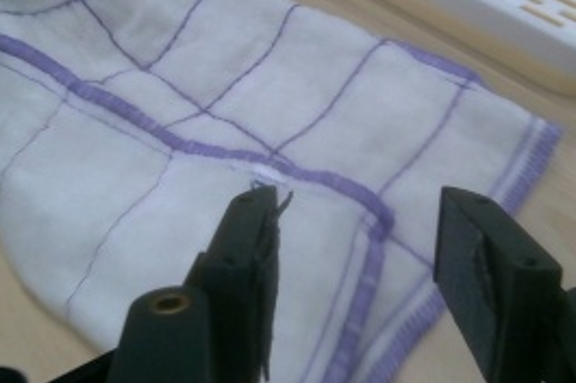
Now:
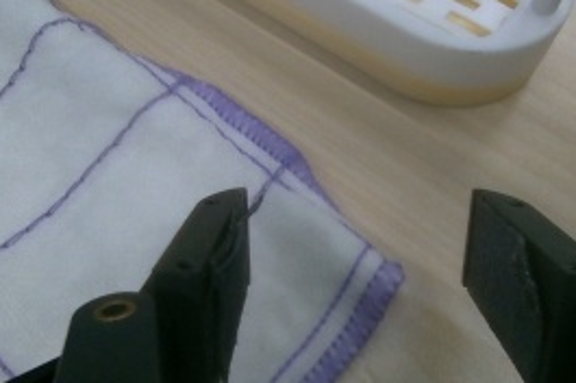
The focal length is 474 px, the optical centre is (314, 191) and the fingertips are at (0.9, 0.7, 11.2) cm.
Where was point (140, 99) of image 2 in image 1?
[367, 45]
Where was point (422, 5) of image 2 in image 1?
[563, 29]
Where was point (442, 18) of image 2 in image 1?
out of view
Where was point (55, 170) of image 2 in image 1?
[320, 91]
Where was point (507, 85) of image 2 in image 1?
out of view
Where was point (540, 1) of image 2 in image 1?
out of view
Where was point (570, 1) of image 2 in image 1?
out of view
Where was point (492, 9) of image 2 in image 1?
out of view
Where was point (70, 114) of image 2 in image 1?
[322, 57]
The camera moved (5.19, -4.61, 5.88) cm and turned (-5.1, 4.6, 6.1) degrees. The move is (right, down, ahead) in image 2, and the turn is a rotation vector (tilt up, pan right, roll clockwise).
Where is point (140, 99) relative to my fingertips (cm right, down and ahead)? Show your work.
Same point in image 1: (367, 45)
Lens distortion: small
With the camera's turn undone = (367, 45) rotated by (5.1, -4.6, -6.1) degrees = (311, -5)
Disparity in x = 311 - 140 = 171 px
Pixels from centre = 311 - 314 = -3 px
Depth = (focal length * move right - pixels from centre * move ahead) / disparity = (474 * 5.19 - (-3) * 5.88) / 171 = (2460.06 - (-17.64)) / 171 = 2477.7 / 171 = 14.5 cm
Right of the camera = (x - centre x) * depth / focal length = (140 - 314) * 14.5 / 474 = -5.3 cm
Down from the camera = (y - centre y) * depth / focal length = (99 - 191) * 14.5 / 474 = -2.8 cm
From the fingertips = (right, down, depth) - fingertips = (-5.3, -2.8, 14.5) - (0.9, 0.7, 11.2) = (-6.2, -3.5, 3.3) cm
Between the fingers? no
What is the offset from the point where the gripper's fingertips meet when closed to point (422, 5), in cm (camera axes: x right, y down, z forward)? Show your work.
Same point in image 1: (563, 29)
Lens distortion: small
With the camera's turn undone = (563, 29) rotated by (5.1, -4.6, -6.1) degrees = (504, -37)
Disparity in x = 504 - 422 = 82 px
Pixels from centre = 504 - 314 = 190 px
Depth = (focal length * move right - pixels from centre * move ahead) / disparity = (474 * 5.19 - 190 * 5.88) / 82 = (2460.06 - 1117.2) / 82 = 1342.86 / 82 = 16.4 cm
Right of the camera = (x - centre x) * depth / focal length = (422 - 314) * 16.4 / 474 = 3.7 cm
Down from the camera = (y - centre y) * depth / focal length = (5 - 191) * 16.4 / 474 = -6.4 cm
From the fingertips = (right, down, depth) - fingertips = (3.7, -6.4, 16.4) - (0.9, 0.7, 11.2) = (2.8, -7.1, 5.2) cm
Between the fingers? no
